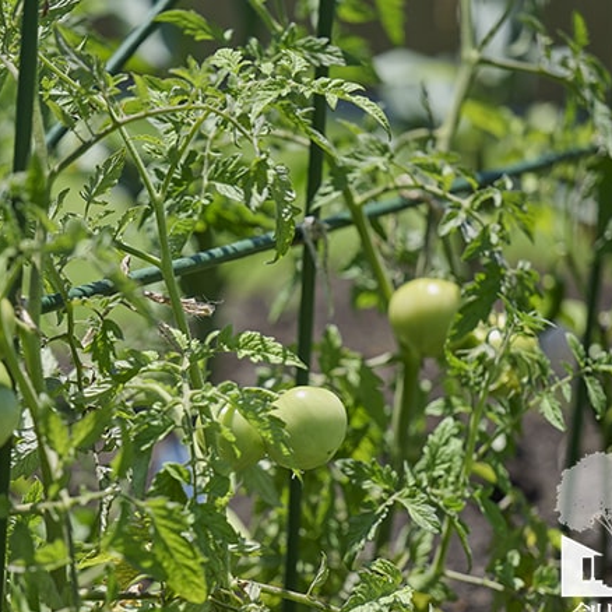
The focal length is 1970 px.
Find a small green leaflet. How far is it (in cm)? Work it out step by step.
Pixel: (178, 551)
Opposite edges: (157, 499), (197, 602)
Size in pixels = sqrt((197 - 157)^2 + (602 - 499)^2) = 110 px
Real size ≈ 7.4 cm
Distance from the camera = focal length * real size / size in pixels = 1970 * 7.4 / 110 = 132.5 cm
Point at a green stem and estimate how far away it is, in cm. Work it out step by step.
Pixel: (164, 253)
Opposite edges: (122, 125), (200, 387)
Size in pixels = sqrt((200 - 122)^2 + (387 - 125)^2) = 273 px
Real size ≈ 20.1 cm
Distance from the camera = focal length * real size / size in pixels = 1970 * 20.1 / 273 = 145.0 cm
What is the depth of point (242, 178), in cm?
153.0
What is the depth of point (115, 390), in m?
1.423
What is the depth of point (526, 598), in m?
1.795
